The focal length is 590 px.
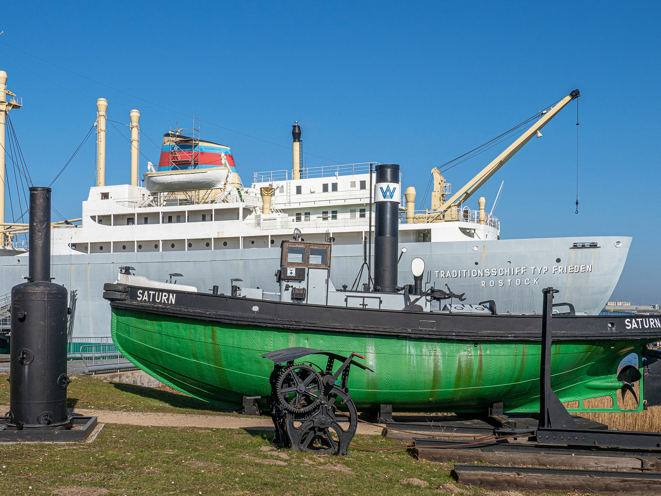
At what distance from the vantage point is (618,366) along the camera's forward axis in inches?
536

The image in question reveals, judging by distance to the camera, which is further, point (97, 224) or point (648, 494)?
point (97, 224)

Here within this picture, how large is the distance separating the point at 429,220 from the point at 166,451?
70.5ft

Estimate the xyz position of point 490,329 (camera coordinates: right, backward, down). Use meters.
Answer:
(3.35, -12.33, 1.72)

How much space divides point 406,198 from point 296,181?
6812mm

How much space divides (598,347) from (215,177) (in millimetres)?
22103

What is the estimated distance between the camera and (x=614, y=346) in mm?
12991

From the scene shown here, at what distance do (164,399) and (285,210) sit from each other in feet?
59.8

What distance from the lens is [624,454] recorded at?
343 inches

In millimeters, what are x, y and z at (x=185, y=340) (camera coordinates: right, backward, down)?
(-3047, -12321, 1930)

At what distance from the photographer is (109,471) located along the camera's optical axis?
6.53 meters

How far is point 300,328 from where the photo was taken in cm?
1176

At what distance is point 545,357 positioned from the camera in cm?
938

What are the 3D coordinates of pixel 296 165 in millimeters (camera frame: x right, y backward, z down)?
(-2102, -36120, -5064)

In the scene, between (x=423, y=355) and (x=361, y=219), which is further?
(x=361, y=219)

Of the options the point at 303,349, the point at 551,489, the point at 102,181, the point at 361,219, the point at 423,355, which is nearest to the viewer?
the point at 551,489

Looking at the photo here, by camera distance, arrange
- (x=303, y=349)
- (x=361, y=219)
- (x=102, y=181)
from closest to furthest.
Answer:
(x=303, y=349) → (x=361, y=219) → (x=102, y=181)

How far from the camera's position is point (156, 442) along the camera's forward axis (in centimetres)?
821

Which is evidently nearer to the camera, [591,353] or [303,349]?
[303,349]

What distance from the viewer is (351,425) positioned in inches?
330

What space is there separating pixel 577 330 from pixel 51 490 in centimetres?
1057

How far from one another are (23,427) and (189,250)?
21968mm

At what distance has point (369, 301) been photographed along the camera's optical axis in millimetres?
13119
